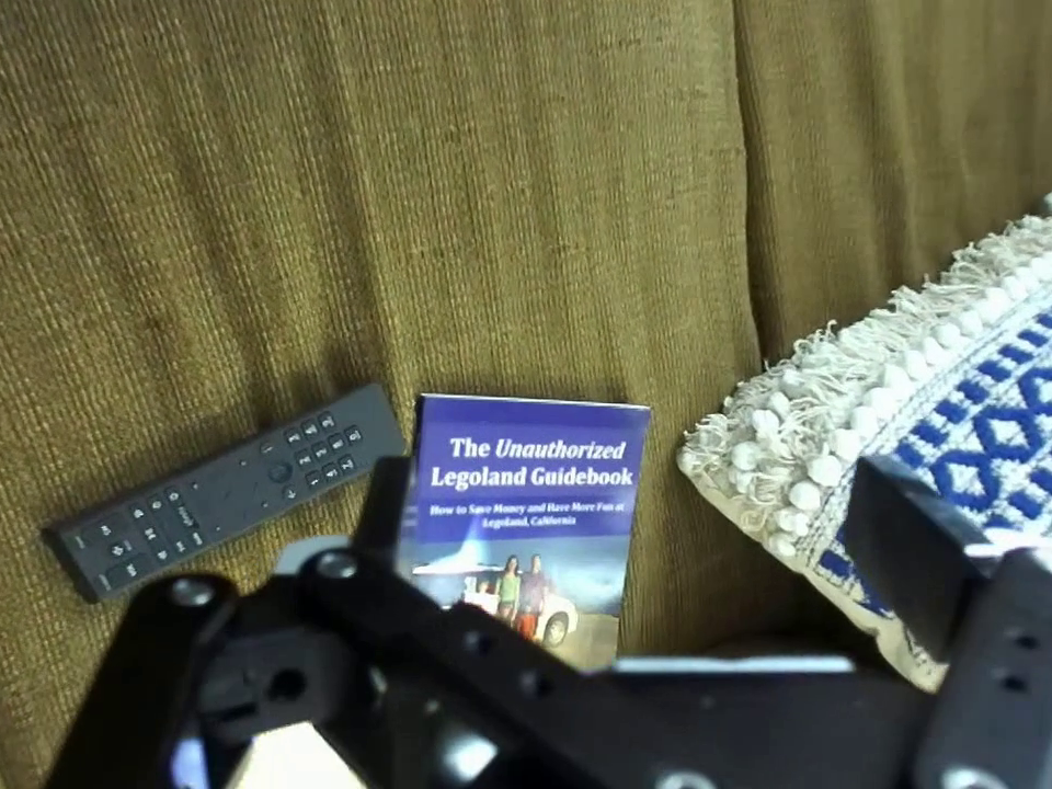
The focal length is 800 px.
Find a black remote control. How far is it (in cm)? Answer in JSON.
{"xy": [229, 493], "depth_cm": 41.2}
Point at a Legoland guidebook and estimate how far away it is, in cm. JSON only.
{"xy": [526, 527], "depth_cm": 49.8}
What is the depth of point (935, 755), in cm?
7.2
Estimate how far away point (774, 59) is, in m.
0.545
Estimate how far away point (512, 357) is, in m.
0.483
